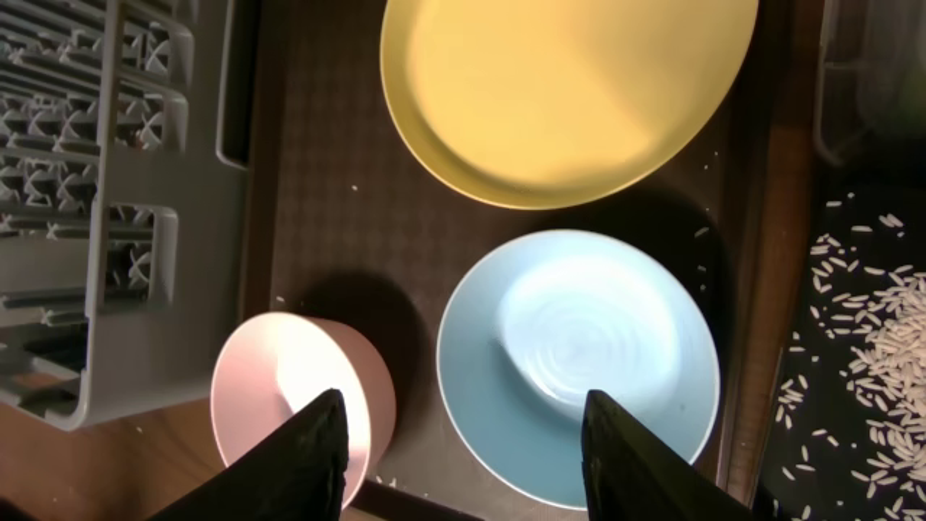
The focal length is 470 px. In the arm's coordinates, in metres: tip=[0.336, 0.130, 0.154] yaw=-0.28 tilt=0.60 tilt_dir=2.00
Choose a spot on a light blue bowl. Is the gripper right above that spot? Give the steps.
Light blue bowl: pixel (573, 319)
Where the gripper would land: (584, 332)
Gap right in the image ≈ -0.005 m
Gap up in the image ≈ 0.007 m
Image right, in the arm's axes = (cos(yaw), sin(yaw)) = (cos(-0.28), sin(-0.28)) = (0.961, -0.276)
Image up, in the arm's axes = (-sin(yaw), cos(yaw)) = (0.276, 0.961)
Move = gap right × image right + gap up × image up = -0.005 × (0.961, -0.276) + 0.007 × (0.276, 0.961) = (-0.003, 0.008) m
Target = tip + move = (0.336, 0.130) + (-0.003, 0.008) = (0.333, 0.138) m
Length of the move = √((-0.003)² + 0.008²) = 0.009 m
Lined up (within 0.02 m)? 0.009 < 0.02, so yes
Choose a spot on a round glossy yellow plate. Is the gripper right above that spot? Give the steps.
Round glossy yellow plate: pixel (551, 93)
Where the gripper would land: (584, 332)
Gap right in the image ≈ -0.017 m
Gap up in the image ≈ 0.124 m
Image right, in the arm's axes = (cos(yaw), sin(yaw)) = (cos(-0.28), sin(-0.28)) = (0.961, -0.276)
Image up, in the arm's axes = (-sin(yaw), cos(yaw)) = (0.276, 0.961)
Move = gap right × image right + gap up × image up = -0.017 × (0.961, -0.276) + 0.124 × (0.276, 0.961) = (0.018, 0.124) m
Target = tip + move = (0.336, 0.130) + (0.018, 0.124) = (0.354, 0.254) m
Length of the move = √(0.018² + 0.124²) = 0.125 m
Lined up (within 0.02 m)? 0.125 ≥ 0.02, so no
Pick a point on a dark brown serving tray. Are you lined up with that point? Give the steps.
Dark brown serving tray: pixel (368, 238)
Where the gripper would land: (584, 332)
Gap right in the image ≈ -0.133 m
Gap up in the image ≈ 0.050 m
Image right, in the arm's axes = (cos(yaw), sin(yaw)) = (cos(-0.28), sin(-0.28)) = (0.961, -0.276)
Image up, in the arm's axes = (-sin(yaw), cos(yaw)) = (0.276, 0.961)
Move = gap right × image right + gap up × image up = -0.133 × (0.961, -0.276) + 0.050 × (0.276, 0.961) = (-0.114, 0.085) m
Target = tip + move = (0.336, 0.130) + (-0.114, 0.085) = (0.222, 0.215) m
Length of the move = √((-0.114)² + 0.085²) = 0.142 m
Lined up (within 0.02 m)? 0.142 ≥ 0.02, so no
